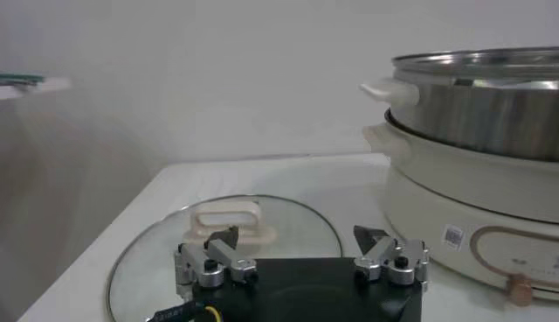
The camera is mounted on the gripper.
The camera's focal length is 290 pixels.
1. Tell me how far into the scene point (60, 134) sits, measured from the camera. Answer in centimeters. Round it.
65 cm.
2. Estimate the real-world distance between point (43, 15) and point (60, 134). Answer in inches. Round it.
10 in.
